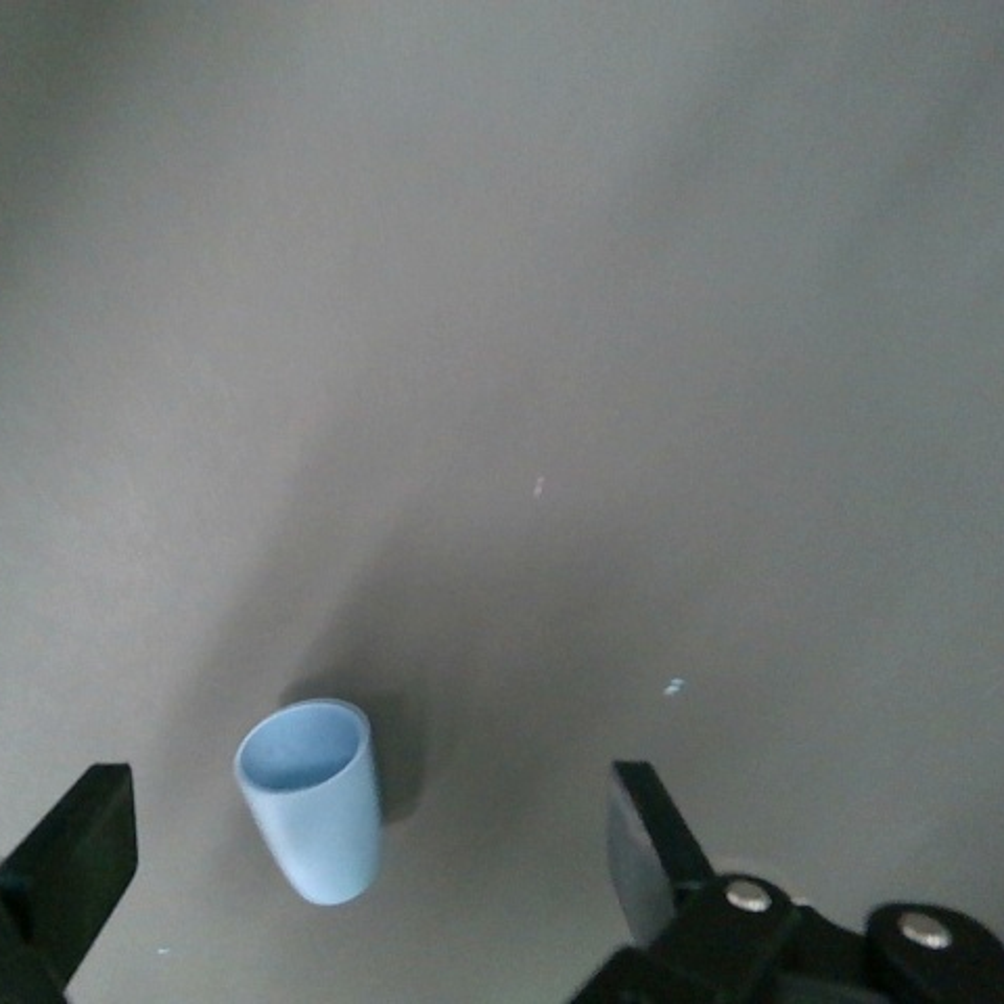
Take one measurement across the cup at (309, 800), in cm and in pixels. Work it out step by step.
Actual span ~ 12.3 cm
Opposite edges: (296, 704), (323, 905)
Span in pixels = sqrt((323 - 296)**2 + (905 - 704)**2) = 203 px
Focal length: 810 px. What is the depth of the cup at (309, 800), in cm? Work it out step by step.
Depth = focal length * actual span / span in pixels = 810 * 12.3 / 203 = 49.1 cm
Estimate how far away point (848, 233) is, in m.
0.403
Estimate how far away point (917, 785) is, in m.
0.508
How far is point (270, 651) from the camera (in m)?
0.490
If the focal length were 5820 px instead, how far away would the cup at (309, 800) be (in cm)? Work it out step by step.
Depth = focal length * actual span / span in pixels = 5820 * 12.3 / 203 = 352.6 cm
